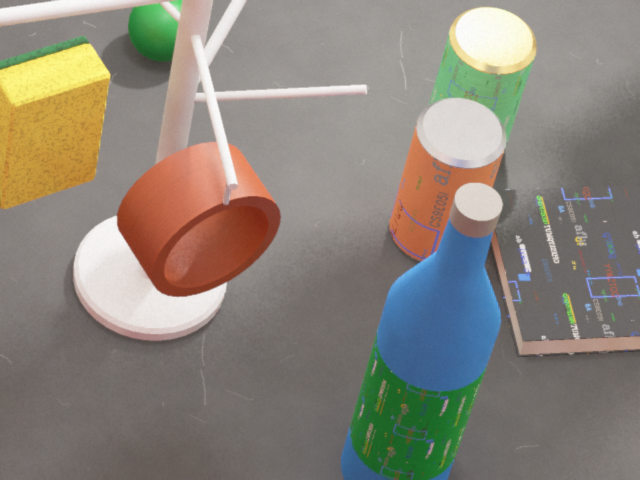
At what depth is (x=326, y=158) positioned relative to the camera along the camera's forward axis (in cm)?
207.0

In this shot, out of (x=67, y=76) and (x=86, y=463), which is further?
(x=86, y=463)

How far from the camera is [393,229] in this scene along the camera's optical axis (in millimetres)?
2021

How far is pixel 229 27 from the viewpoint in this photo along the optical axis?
184.0 cm

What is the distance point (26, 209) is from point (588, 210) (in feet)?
1.390

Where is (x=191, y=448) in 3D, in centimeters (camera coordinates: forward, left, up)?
(188.8, 9.0, -14.5)

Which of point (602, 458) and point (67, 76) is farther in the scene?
point (602, 458)

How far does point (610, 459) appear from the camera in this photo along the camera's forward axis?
1.937 m

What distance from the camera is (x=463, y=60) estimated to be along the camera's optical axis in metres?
1.993

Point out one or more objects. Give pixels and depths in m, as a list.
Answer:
- ball [154, 31]: 2.065 m

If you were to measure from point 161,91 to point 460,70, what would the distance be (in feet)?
0.793

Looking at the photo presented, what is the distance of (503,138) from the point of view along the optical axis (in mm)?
1948

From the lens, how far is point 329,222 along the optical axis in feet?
6.665

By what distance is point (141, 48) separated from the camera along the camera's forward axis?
6.817 feet

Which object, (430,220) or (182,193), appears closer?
(182,193)

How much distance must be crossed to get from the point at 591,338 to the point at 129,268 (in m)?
0.341

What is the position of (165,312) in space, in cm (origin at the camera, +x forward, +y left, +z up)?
(193.9, 11.1, -5.2)

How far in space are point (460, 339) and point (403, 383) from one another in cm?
5.9
